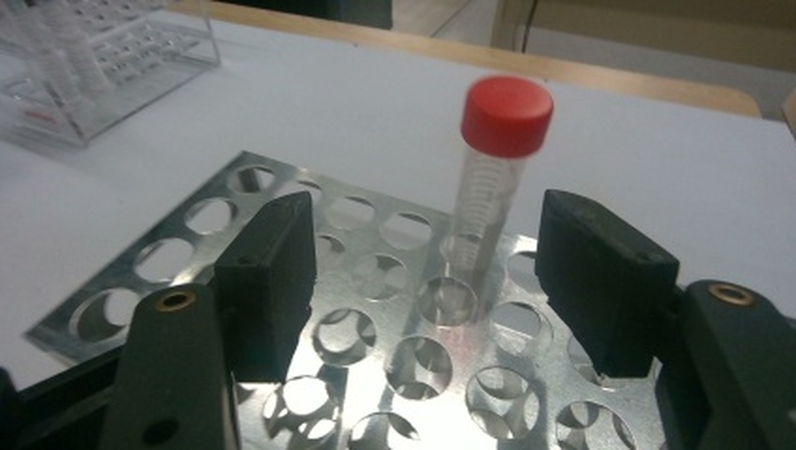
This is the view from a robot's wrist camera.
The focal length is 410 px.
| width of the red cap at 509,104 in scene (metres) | 0.019 |
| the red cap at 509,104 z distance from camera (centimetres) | 9.3 |
